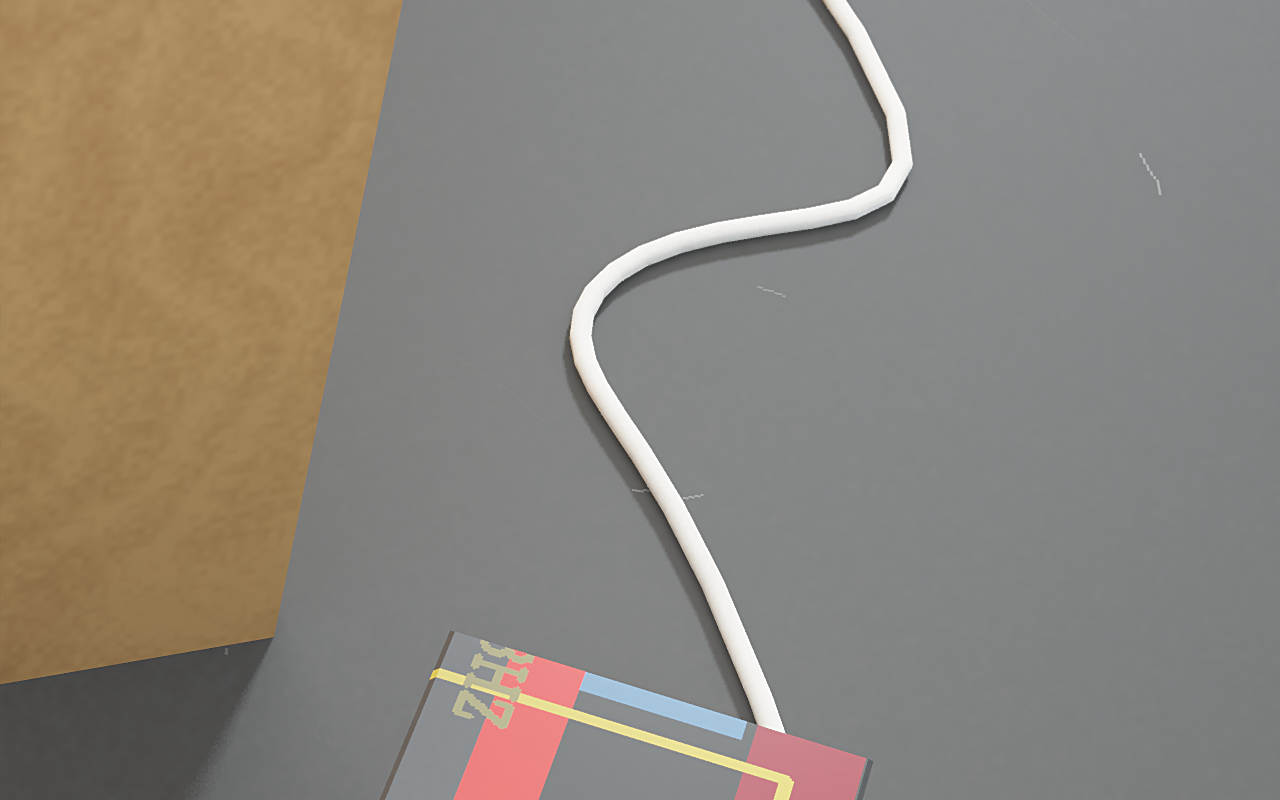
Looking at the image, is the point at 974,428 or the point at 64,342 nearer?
the point at 64,342

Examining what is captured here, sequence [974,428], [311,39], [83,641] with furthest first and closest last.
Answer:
[974,428], [83,641], [311,39]

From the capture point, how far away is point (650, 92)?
0.848 metres

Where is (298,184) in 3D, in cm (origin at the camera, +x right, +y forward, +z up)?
(-5.0, 64.0, 3.2)

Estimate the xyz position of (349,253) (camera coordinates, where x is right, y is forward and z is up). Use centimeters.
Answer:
(-4.4, 65.4, 2.2)

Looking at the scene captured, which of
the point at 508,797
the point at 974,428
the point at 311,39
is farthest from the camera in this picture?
the point at 974,428

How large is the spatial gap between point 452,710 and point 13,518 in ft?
0.328

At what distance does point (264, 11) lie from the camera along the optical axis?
24.25 inches

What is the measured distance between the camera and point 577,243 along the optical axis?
804 mm

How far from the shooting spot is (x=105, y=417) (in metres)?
0.653

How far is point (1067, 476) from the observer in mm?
778

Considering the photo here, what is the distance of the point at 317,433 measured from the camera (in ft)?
2.441

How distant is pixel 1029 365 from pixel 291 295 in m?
0.194

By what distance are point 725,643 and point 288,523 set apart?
3.18 inches

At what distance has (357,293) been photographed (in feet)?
2.552

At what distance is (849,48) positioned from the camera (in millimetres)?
876

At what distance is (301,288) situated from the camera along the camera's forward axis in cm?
65.4

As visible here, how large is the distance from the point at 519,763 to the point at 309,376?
0.104 metres

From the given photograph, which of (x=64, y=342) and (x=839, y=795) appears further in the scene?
(x=64, y=342)

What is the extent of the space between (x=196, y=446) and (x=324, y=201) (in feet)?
0.154

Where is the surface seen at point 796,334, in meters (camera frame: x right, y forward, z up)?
(0.029, 0.795, 0.012)

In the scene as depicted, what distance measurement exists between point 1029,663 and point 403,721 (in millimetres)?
113
